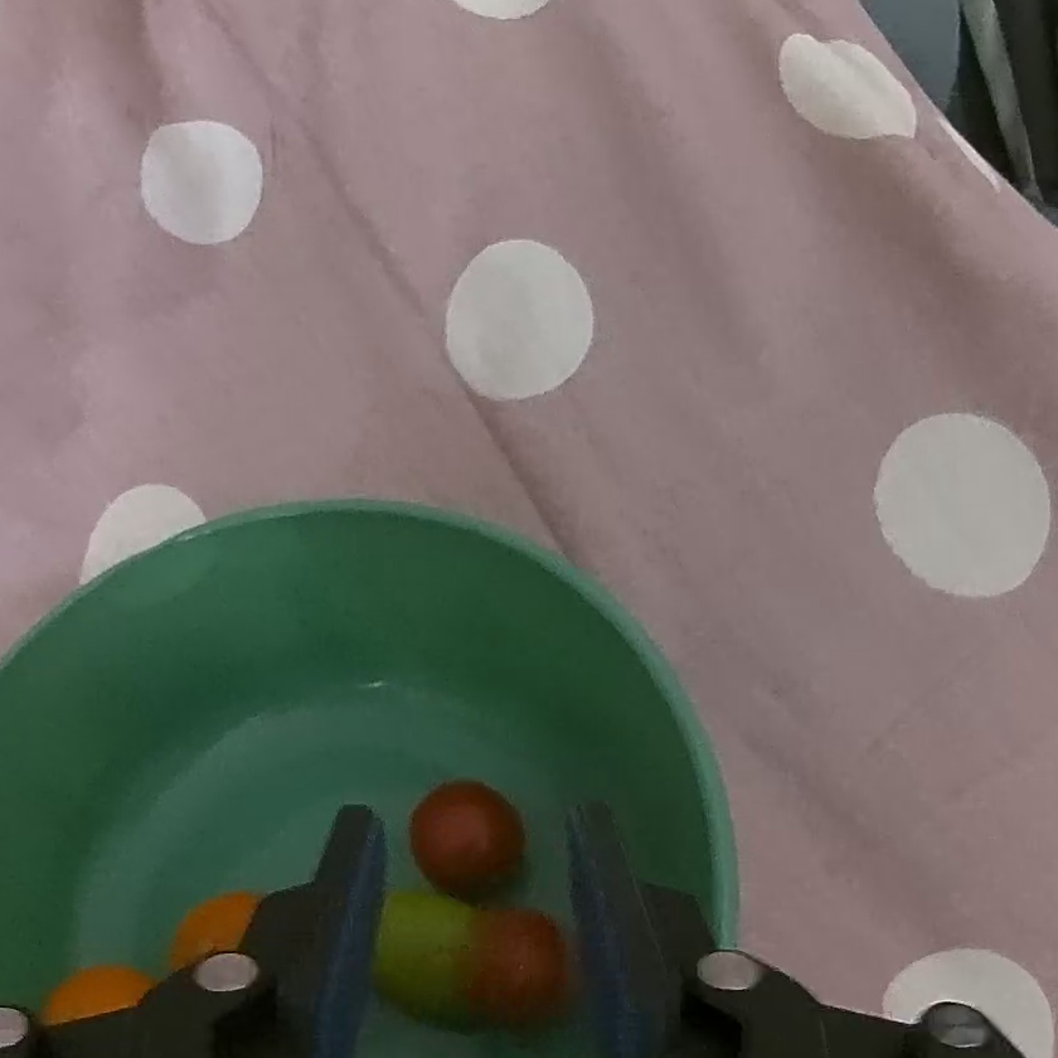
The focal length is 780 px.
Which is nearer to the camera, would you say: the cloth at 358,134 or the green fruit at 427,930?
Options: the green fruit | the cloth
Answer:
the green fruit
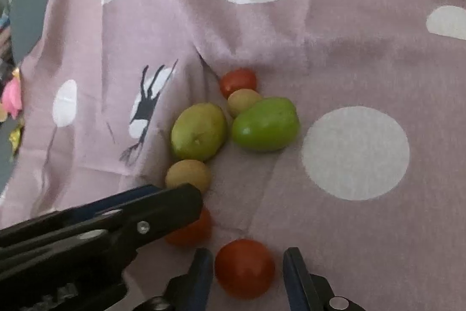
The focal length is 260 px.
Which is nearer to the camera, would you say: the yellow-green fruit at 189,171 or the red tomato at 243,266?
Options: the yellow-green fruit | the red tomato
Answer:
the red tomato
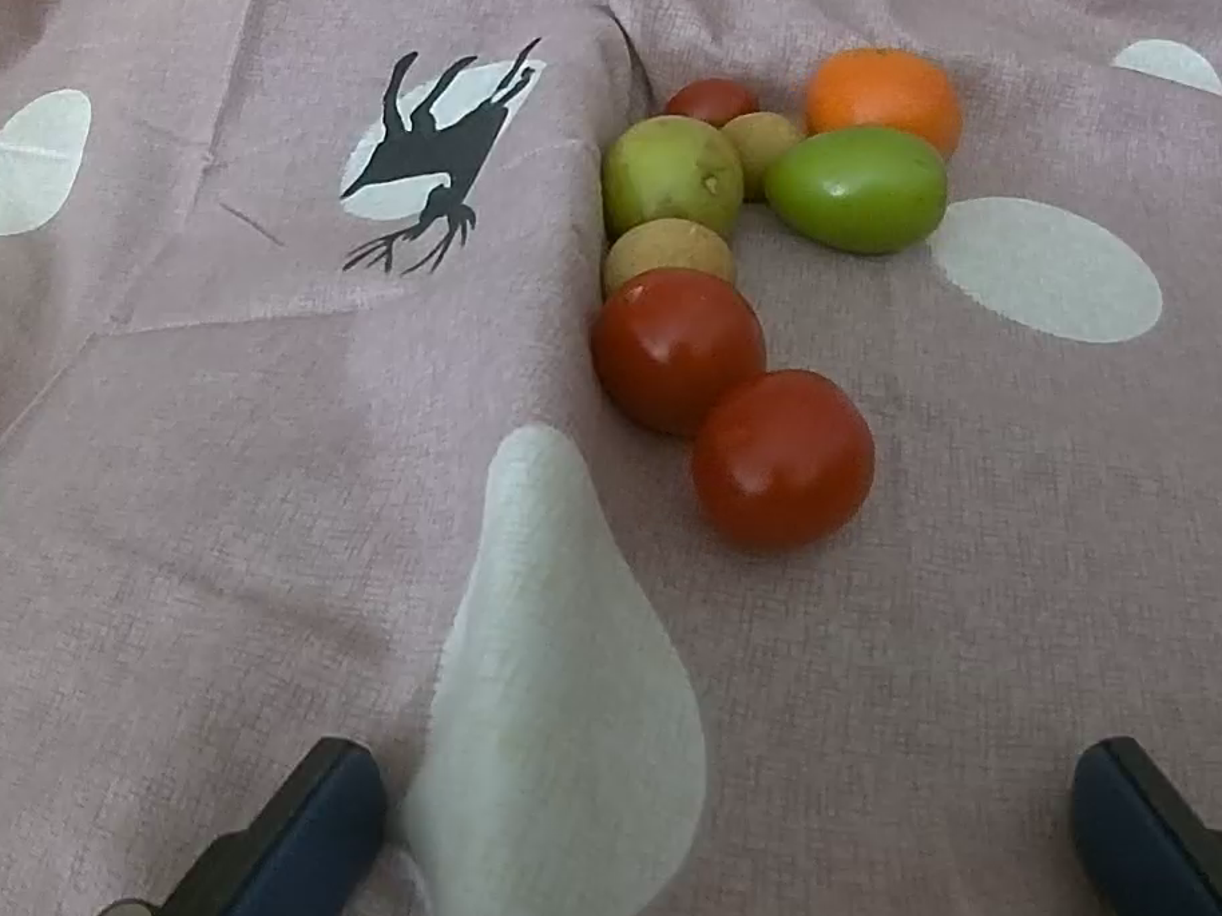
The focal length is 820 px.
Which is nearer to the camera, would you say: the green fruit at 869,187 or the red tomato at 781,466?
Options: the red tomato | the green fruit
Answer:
the red tomato
